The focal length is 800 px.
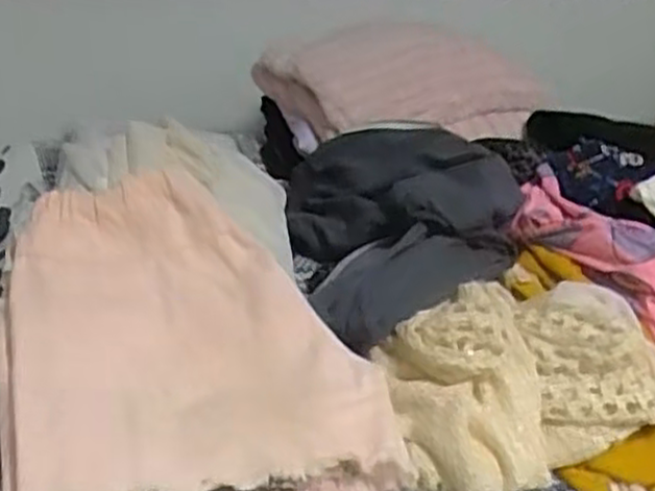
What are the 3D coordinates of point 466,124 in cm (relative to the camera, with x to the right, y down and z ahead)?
(19.9, -17.4, 115.6)

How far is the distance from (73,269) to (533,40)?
757 mm

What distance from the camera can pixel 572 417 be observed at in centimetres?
73.2

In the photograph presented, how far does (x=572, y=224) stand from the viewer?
2.943 ft

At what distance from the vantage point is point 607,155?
98.5 cm

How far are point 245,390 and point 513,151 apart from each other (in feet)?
1.810

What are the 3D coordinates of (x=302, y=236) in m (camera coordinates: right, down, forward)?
(-0.032, -0.012, 1.030)

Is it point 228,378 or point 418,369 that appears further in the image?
point 418,369

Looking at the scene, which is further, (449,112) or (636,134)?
(449,112)

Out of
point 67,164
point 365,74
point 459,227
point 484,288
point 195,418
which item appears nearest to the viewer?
point 195,418

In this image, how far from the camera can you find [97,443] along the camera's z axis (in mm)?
541

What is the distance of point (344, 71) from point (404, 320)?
483 mm

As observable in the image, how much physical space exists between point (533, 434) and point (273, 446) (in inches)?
10.58

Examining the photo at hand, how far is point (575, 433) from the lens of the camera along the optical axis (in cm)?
73.5

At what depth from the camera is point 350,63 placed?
111.5cm

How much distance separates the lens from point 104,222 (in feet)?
2.374

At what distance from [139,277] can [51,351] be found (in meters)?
0.120

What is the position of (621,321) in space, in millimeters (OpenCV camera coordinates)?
(266, 69, 743)

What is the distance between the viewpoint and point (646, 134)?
0.999 meters

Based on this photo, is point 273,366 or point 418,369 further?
point 418,369

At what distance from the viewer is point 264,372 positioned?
631 mm

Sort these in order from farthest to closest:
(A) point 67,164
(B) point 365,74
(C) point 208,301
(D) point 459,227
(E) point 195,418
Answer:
(B) point 365,74 → (A) point 67,164 → (D) point 459,227 → (C) point 208,301 → (E) point 195,418

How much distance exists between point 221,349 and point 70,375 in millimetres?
124
